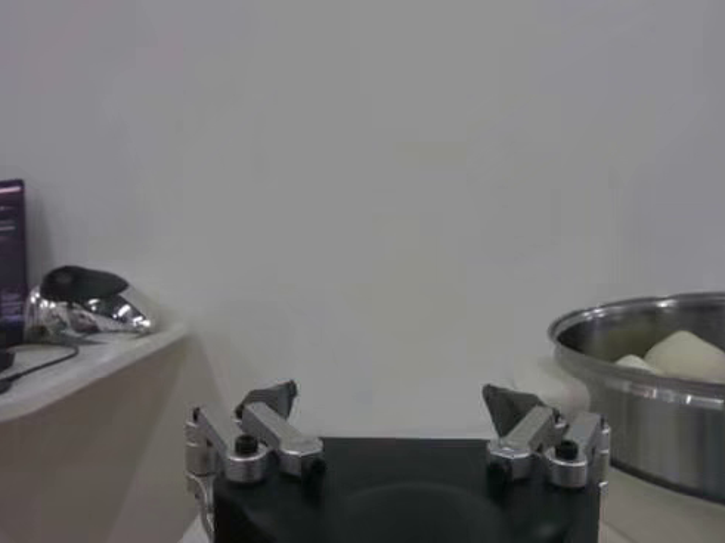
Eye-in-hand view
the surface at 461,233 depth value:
72.9 centimeters
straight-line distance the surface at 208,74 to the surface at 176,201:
20.9 centimeters
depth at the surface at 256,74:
77.1 centimeters
